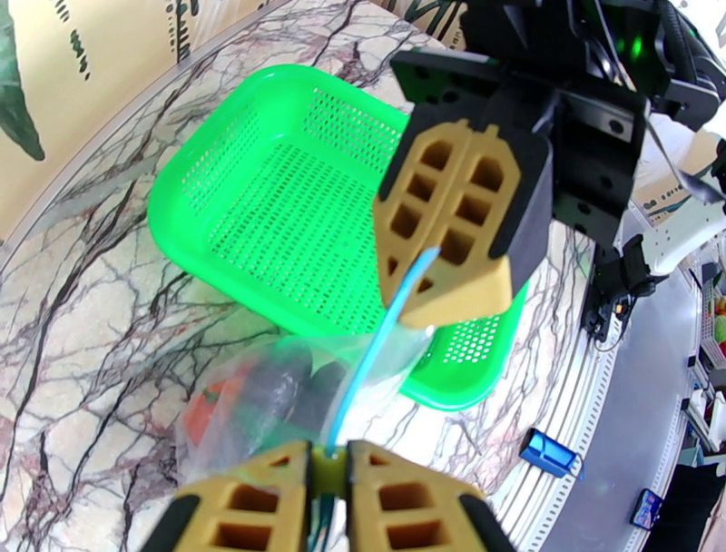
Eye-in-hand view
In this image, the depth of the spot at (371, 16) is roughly 627 mm.
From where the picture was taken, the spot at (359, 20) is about 615 mm away.
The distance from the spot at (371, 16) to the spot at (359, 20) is 34 mm.
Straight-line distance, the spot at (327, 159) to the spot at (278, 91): 112 mm.
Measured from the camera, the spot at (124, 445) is 336 mm away.
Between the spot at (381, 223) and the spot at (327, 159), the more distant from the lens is the spot at (327, 159).
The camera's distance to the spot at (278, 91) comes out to 411 mm.
